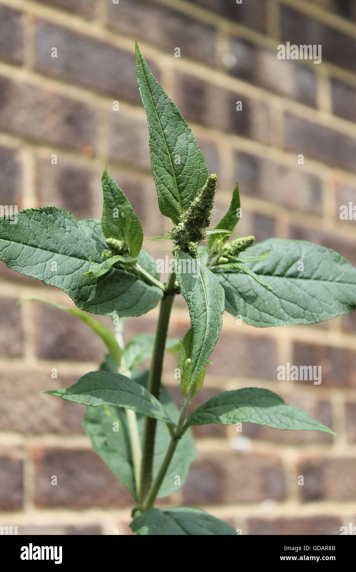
**Question:** Where along the depth axis is the green flower spike located at 195,219, counting from the camera (centimeters)?
**Answer:** 40 centimeters

**Question:** Does the green flower spike located at 195,219 have a width larger than 3 centimeters? Yes or no?
**Answer:** No

**Question:** Between the green flower spike located at 195,219 and the green leaf located at 170,146, who has larger size in reality?
**Answer:** The green leaf

